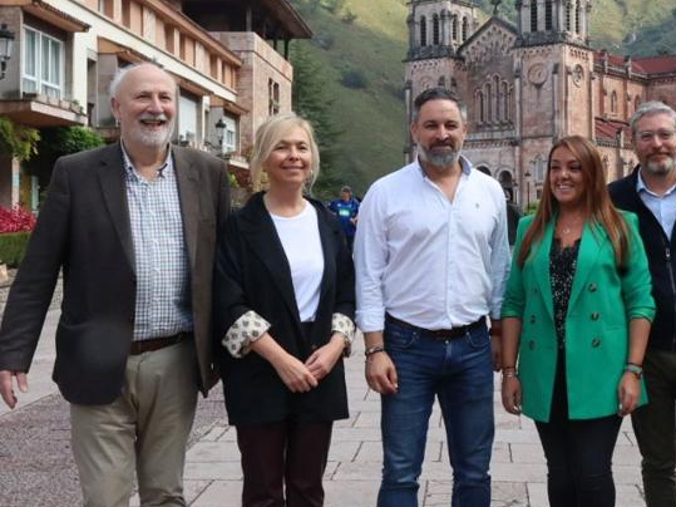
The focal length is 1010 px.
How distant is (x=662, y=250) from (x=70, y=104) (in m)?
28.6

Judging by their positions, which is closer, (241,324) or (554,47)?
(241,324)

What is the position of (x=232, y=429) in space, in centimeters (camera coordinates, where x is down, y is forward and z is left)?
(130, 778, 76)

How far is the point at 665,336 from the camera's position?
3871mm

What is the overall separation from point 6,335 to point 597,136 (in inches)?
2929

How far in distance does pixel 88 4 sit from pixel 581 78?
49.1 meters

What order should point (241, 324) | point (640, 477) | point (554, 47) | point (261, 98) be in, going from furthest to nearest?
point (554, 47) > point (261, 98) > point (640, 477) > point (241, 324)

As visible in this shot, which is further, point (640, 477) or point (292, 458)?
point (640, 477)

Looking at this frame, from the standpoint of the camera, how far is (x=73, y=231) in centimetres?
370

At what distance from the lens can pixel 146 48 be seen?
126ft

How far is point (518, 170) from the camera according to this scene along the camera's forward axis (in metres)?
76.7

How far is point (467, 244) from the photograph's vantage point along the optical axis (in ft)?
12.6

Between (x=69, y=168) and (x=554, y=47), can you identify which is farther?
(x=554, y=47)

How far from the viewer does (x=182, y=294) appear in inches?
149

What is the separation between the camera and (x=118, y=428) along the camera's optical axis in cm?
372

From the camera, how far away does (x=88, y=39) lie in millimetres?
33675

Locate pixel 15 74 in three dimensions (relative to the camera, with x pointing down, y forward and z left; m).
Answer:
(-4.80, 28.13, 8.45)

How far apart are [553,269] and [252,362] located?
1.15 meters

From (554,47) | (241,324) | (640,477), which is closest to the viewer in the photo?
(241,324)

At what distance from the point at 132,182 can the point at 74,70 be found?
98.2ft

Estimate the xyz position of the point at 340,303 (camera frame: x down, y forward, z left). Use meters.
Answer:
(0.18, 3.83, -0.02)

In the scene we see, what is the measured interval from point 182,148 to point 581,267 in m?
1.54

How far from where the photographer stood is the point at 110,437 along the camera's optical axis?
3.71 metres
